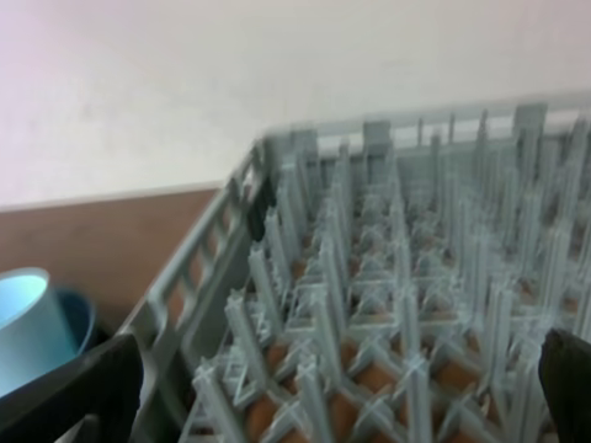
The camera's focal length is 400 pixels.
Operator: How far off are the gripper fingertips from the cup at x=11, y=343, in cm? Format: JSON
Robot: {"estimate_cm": 28.3}
